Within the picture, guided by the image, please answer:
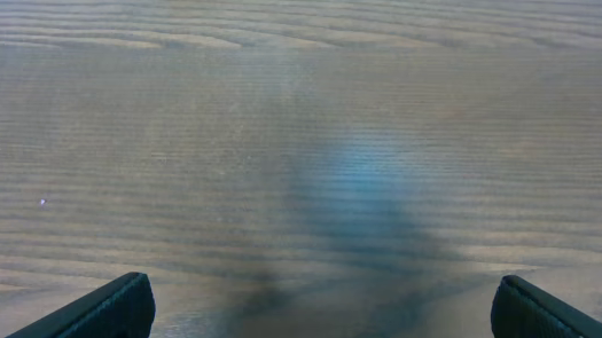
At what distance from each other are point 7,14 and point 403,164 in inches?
13.31

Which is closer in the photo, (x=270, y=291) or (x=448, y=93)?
(x=270, y=291)

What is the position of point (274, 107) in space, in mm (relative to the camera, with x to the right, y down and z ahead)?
(-18, -43, 258)

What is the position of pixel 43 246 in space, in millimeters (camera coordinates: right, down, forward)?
(-139, 42, 207)

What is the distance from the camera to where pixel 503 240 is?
206 millimetres

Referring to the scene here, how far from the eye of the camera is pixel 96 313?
7.6 cm

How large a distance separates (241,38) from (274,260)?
183 mm

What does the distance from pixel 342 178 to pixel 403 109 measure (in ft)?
0.235

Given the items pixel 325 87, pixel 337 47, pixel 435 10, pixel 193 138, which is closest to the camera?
pixel 193 138

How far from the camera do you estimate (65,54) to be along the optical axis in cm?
28.7

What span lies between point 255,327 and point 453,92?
205mm

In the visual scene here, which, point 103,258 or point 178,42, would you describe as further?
point 178,42

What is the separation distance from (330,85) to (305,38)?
0.055m

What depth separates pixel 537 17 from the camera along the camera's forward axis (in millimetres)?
311

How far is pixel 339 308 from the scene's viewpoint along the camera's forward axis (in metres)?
0.188

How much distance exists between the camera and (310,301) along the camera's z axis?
19.0cm

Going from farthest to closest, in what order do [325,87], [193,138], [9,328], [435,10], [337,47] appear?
[435,10], [337,47], [325,87], [193,138], [9,328]

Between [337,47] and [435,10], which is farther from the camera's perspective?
[435,10]

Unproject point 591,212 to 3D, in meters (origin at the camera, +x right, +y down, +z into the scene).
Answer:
(0.174, 0.026, 0.214)

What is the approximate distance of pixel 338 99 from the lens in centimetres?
26.2

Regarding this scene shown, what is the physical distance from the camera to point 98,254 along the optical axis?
0.671 feet

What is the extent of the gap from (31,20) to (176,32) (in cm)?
12.0

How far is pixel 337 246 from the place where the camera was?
0.205m
